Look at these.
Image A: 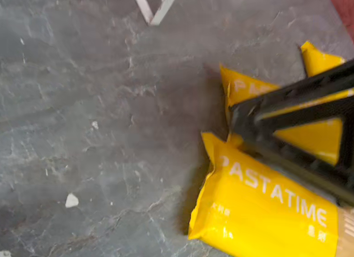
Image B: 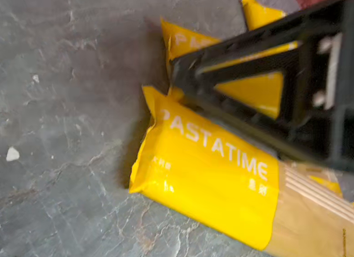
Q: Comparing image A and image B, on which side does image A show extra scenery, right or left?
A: Left
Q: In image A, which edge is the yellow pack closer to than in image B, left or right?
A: Right
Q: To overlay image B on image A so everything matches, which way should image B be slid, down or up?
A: Down
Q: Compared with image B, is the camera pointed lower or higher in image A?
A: Higher
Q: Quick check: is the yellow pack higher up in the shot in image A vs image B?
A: No
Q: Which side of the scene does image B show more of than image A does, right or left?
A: Right
